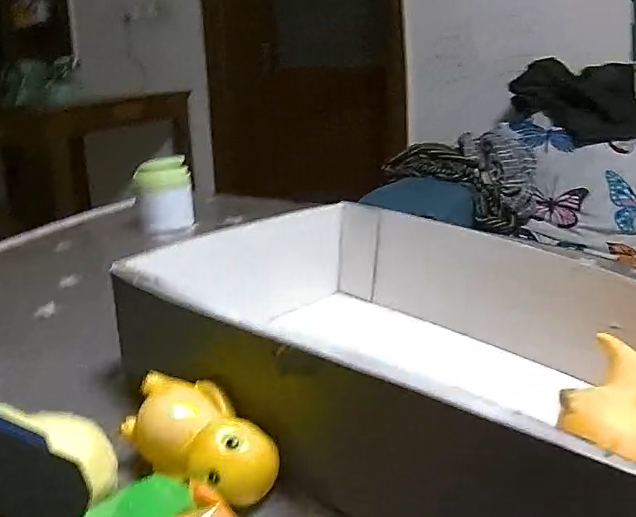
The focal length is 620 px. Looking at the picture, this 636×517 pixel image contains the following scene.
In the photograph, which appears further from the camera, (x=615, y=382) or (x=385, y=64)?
(x=385, y=64)

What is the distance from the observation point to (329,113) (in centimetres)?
247.7

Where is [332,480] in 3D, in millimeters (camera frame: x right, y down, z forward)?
(7, 83, 224)

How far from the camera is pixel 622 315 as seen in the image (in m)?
0.314

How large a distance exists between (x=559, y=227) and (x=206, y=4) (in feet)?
5.412

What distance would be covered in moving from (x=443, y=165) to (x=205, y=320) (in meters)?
1.429

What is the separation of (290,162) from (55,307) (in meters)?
2.227

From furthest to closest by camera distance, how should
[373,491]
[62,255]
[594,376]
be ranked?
1. [62,255]
2. [594,376]
3. [373,491]

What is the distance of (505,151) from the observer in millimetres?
1591

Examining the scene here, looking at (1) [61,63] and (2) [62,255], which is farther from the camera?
(1) [61,63]

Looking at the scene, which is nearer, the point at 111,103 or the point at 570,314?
the point at 570,314

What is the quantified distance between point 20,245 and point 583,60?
1804 millimetres

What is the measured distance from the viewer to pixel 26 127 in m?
2.050

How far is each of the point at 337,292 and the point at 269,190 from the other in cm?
229.2

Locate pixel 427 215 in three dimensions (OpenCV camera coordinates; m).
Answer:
(0.244, -0.100, 1.368)

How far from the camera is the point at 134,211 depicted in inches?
29.52

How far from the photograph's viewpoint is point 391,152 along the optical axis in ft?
7.321

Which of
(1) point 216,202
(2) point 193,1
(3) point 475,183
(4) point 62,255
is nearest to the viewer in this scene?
(4) point 62,255

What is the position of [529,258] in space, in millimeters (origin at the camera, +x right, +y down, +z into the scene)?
(124, -5, 348)

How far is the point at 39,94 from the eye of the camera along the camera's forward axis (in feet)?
7.649

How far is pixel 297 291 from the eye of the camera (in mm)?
414

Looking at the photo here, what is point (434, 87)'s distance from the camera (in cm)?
208.3

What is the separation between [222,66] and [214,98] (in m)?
0.144
